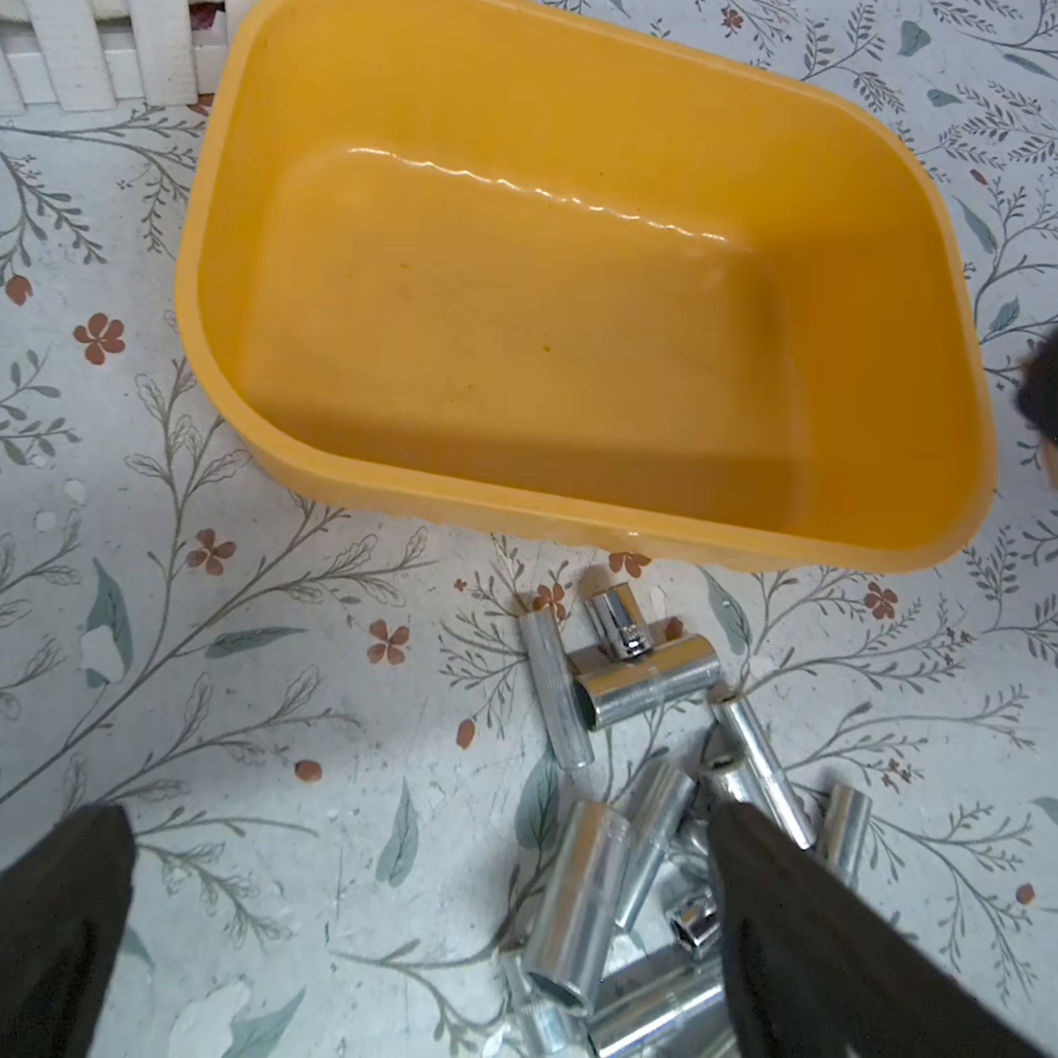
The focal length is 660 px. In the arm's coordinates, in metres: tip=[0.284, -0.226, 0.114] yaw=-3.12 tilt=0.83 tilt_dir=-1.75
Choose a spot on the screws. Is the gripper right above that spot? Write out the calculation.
Screws: pixel (646, 830)
Where the gripper would land: (361, 775)
Error right in the picture ≈ 0.089 m
Error up in the picture ≈ -0.016 m
Picture right, in the arm's axes = (cos(yaw), sin(yaw)) = (cos(-3.12), sin(-3.12)) = (-1.000, -0.022)
Picture up, in the arm's axes = (-sin(yaw), cos(yaw)) = (0.022, -1.000)
Move = error right * picture right + error up * picture up = 0.089 * (-1.000, -0.022) + (-0.016) * (0.022, -1.000) = (-0.089, 0.014) m
New position = tip + move = (0.284, -0.226) + (-0.089, 0.014) = (0.195, -0.212) m
Length of the move = sqrt((-0.089)^2 + 0.014^2) = 0.090 m
Lined up (within 0.02 m)? 0.090 >= 0.02, so no
